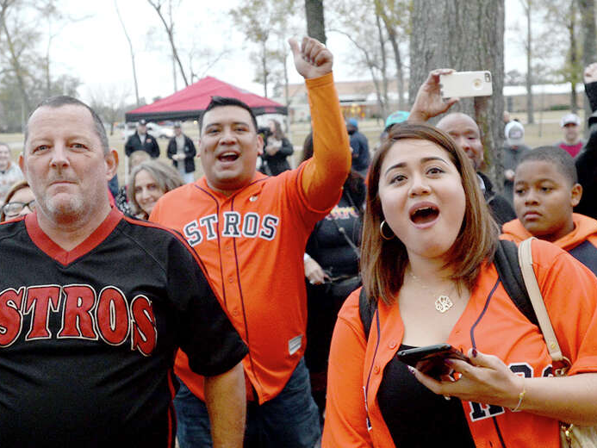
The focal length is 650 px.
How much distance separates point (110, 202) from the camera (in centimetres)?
243

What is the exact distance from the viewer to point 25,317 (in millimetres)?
2074

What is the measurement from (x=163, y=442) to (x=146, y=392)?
0.20 metres

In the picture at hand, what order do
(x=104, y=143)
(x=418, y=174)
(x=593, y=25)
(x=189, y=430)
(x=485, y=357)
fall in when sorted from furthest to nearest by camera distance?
1. (x=593, y=25)
2. (x=189, y=430)
3. (x=104, y=143)
4. (x=418, y=174)
5. (x=485, y=357)

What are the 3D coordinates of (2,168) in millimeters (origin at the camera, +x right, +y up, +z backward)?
(-4295, 805, -9347)

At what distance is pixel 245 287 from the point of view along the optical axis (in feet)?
10.1

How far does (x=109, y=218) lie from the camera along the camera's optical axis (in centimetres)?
231

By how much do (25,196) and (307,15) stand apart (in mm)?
7726

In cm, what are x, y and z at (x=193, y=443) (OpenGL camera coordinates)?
(-52, -107, -318)

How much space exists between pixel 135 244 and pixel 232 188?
1188 mm

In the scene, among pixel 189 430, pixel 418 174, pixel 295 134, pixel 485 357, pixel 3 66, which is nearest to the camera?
pixel 485 357

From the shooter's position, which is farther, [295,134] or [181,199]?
[295,134]

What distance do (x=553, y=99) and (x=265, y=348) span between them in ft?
278

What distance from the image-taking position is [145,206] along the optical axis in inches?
186

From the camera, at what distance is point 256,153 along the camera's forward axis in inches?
136

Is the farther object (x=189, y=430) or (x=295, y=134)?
(x=295, y=134)

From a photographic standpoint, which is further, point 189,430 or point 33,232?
point 189,430

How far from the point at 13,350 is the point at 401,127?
143 cm

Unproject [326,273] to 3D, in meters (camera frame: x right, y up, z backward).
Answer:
(0.19, -0.34, -4.45)

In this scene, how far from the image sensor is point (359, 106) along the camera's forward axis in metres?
71.2

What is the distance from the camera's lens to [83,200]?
2189 mm

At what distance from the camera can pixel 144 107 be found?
53.8ft

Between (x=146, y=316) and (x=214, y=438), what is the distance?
1.81 feet
